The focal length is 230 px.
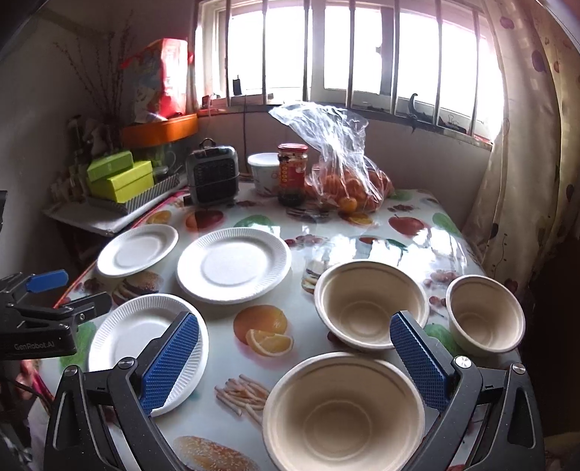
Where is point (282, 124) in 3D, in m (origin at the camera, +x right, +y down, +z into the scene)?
(-0.027, -0.365, 0.702)

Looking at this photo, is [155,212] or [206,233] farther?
[155,212]

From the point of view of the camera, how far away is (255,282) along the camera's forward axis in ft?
1.016

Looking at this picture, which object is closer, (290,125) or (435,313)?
(435,313)

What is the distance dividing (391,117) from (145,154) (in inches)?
31.89

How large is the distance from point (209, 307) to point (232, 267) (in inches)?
3.13

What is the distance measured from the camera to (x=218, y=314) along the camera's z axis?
0.269 metres

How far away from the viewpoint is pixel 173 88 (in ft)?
1.972

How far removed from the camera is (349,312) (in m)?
0.268

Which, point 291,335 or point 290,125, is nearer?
point 291,335

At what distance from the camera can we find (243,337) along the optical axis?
0.798 ft

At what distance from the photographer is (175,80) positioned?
0.594m

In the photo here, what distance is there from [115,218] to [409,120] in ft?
2.918

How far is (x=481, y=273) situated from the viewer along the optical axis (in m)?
0.309

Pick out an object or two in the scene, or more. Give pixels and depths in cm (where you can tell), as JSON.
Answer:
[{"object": "curtain", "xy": [526, 178]}, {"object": "small bowl", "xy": [485, 316], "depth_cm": 22.5}]

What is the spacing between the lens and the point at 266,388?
0.627 ft

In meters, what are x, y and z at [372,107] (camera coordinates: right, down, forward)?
(0.258, -0.409, 0.621)

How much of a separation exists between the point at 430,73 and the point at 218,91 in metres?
0.763
